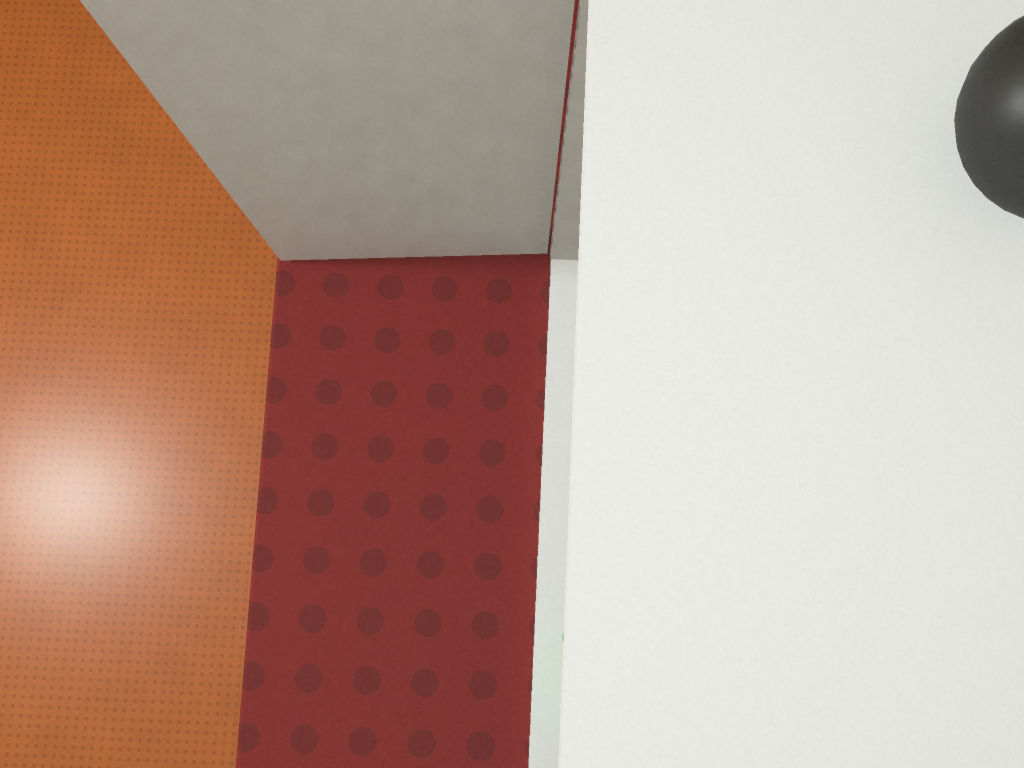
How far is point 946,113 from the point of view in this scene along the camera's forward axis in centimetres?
21.4

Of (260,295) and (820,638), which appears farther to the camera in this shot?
(260,295)

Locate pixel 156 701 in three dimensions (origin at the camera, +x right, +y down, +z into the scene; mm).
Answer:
(-426, 381, 1187)

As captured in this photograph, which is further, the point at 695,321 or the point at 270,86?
the point at 270,86

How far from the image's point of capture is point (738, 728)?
19.2cm

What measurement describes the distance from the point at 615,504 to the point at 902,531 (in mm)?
58

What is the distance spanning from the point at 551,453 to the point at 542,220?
10.7 centimetres

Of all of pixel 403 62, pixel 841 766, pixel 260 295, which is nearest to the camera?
pixel 841 766

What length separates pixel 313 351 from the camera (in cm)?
47.7

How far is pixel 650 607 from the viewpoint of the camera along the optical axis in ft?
0.642

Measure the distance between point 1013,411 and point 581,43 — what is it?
15.1 centimetres

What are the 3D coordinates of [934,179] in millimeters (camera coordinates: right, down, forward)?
(90, -44, 211)

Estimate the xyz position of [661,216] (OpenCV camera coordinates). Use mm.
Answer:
(32, -36, 210)

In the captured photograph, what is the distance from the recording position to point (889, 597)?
0.643 feet

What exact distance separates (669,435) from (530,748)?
0.278m

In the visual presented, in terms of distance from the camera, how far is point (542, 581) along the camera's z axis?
0.448m

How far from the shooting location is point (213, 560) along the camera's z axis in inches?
47.88

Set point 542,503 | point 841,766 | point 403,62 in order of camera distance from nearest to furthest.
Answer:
point 841,766, point 403,62, point 542,503

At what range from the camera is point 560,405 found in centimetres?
46.2

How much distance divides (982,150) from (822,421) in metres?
0.060

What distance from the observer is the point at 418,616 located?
1.491 feet

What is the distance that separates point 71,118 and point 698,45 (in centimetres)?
129.9
